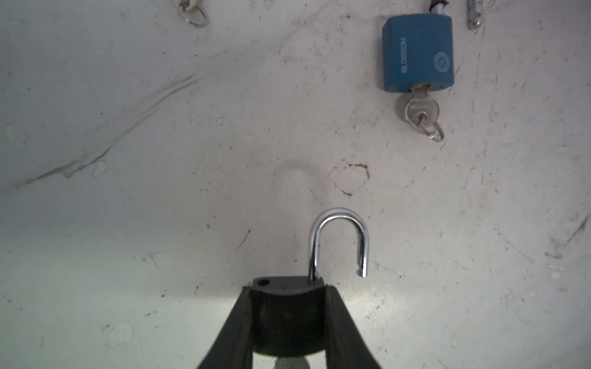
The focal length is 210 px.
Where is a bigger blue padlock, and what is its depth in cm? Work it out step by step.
Location: (417, 40)
Edges: (383, 54), (452, 51)
Size in the image = sqrt((452 - 383)^2 + (54 - 51)^2) = 69 px
Real size ≈ 3.6 cm
Distance from the camera = focal length * real size / size in the image = 210 * 3.6 / 69 = 11.0 cm
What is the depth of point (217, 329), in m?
0.125
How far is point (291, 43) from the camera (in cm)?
12.4
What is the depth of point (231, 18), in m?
0.123
